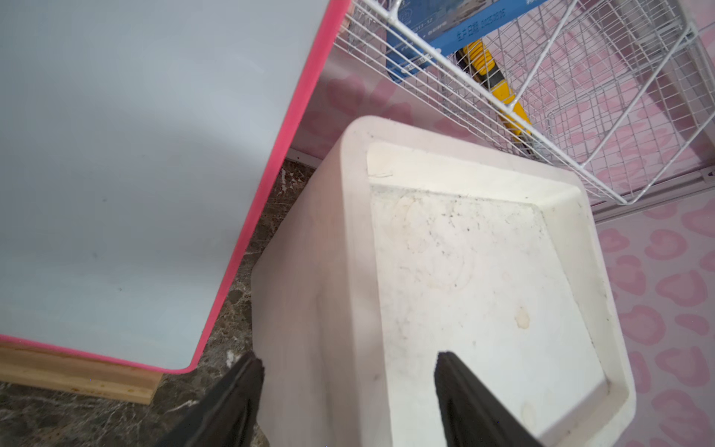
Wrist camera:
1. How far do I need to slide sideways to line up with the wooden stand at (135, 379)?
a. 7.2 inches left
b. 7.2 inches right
a
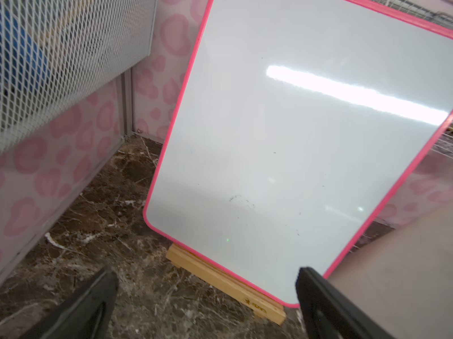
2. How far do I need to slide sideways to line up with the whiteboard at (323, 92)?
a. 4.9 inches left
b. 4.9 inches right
b
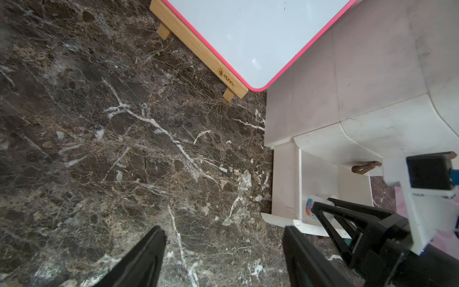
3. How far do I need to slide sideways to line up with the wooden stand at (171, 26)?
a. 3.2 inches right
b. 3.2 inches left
b
